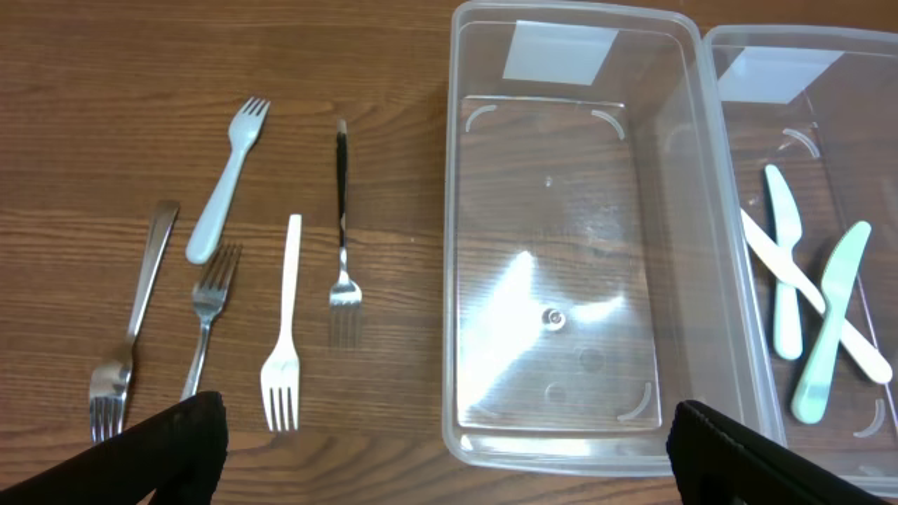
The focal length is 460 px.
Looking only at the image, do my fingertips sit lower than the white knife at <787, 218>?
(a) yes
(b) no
a
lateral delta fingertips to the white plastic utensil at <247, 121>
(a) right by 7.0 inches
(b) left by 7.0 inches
b
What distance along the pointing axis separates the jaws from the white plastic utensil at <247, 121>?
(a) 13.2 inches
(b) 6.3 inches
a
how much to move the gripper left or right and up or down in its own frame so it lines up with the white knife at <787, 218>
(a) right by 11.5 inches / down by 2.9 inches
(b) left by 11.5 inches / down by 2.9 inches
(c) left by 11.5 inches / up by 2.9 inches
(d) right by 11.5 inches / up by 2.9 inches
a
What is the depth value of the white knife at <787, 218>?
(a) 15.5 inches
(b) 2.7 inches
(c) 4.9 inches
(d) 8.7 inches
a
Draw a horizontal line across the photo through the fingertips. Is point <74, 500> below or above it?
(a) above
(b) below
b
